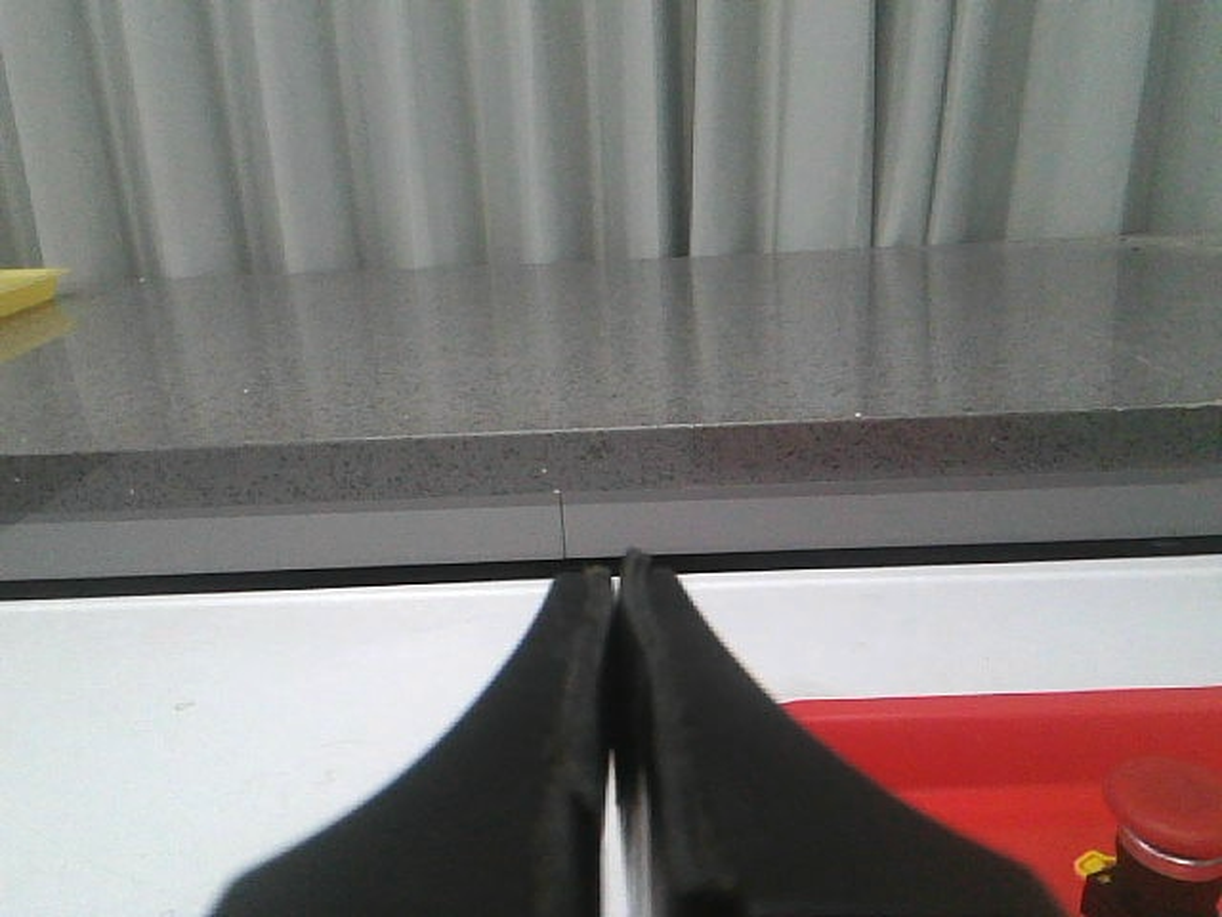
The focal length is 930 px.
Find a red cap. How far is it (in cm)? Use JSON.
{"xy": [1165, 801], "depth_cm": 26.7}
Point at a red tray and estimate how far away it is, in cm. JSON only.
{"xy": [1007, 768], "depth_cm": 38.6}
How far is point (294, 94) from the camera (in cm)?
112.3
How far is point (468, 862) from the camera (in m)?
0.062
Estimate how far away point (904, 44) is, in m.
1.065
